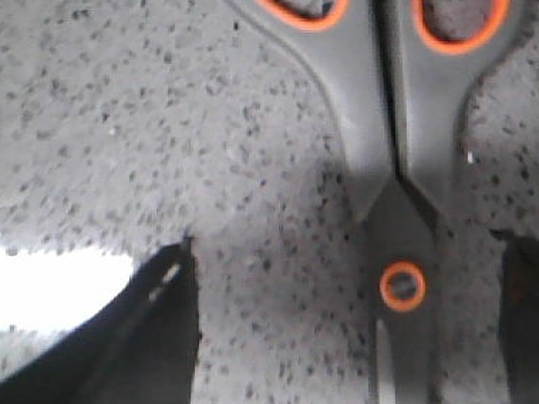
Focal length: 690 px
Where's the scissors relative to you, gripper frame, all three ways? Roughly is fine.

0 inches to the right, then 1 inch up, then 2 inches forward

